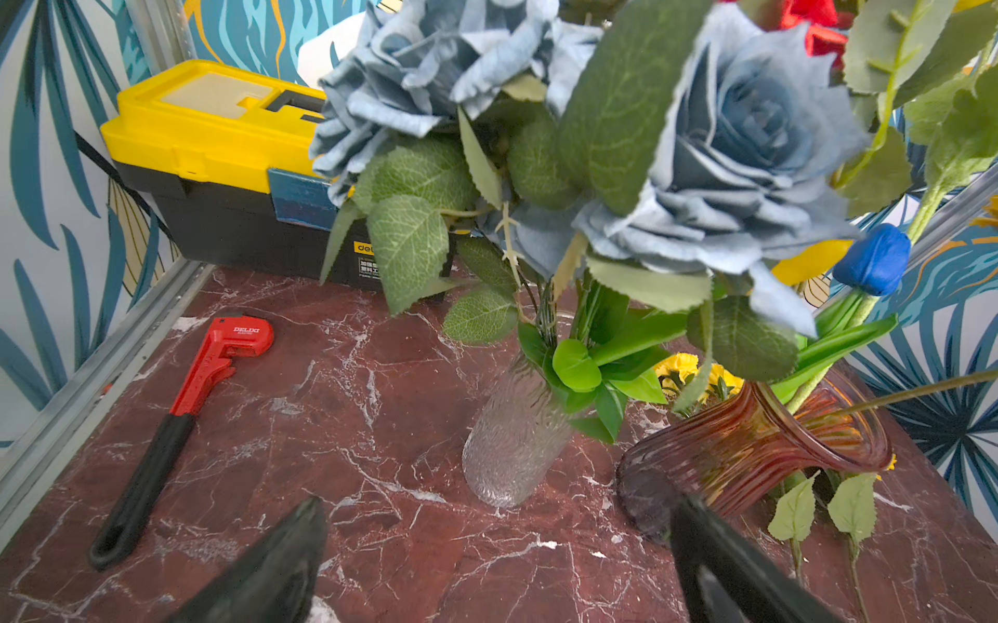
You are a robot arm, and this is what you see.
<question>For alignment with the red wrench @ (216, 356), what lateral step should the arm take (meters)?</question>
<answer>Probably 0.287 m left.</answer>
<question>How far from the camera would you say the red wrench @ (216, 356) is (meters)?</question>
<answer>That's 0.356 m.</answer>
